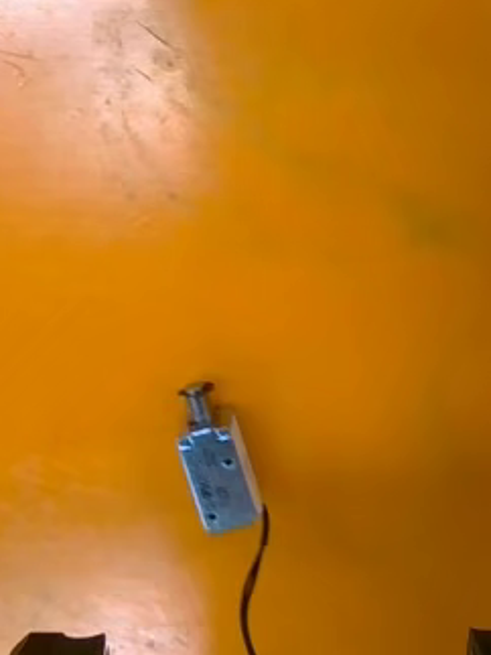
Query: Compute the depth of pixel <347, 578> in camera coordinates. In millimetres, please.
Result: 169 millimetres
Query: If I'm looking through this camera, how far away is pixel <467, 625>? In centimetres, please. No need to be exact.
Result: 17 centimetres
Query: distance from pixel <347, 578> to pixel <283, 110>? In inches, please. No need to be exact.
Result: 4 inches
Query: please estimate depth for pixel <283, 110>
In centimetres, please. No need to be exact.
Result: 14 centimetres
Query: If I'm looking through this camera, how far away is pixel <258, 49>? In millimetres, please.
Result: 139 millimetres
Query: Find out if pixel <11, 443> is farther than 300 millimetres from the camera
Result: No
